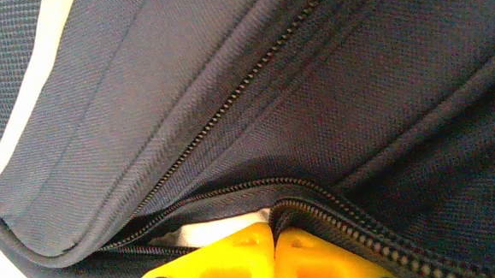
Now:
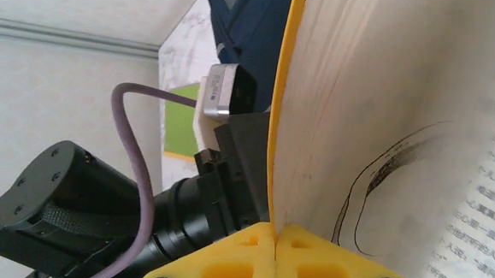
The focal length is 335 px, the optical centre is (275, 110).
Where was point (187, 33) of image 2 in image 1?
out of view
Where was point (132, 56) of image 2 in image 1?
out of view
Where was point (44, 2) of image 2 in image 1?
out of view
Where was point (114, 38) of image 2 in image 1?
out of view
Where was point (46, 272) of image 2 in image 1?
moved
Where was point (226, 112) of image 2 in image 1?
out of view
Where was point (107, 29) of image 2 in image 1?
out of view
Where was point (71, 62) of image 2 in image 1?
out of view
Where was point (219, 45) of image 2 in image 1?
out of view
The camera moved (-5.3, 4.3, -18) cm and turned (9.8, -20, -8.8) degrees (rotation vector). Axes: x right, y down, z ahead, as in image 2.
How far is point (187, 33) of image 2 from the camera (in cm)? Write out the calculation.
In image 1: out of view, so can't triangulate
Depth ≈ 71.7 cm
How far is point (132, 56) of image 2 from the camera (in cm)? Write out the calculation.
In image 1: out of view, so can't triangulate
Depth ≈ 89.3 cm
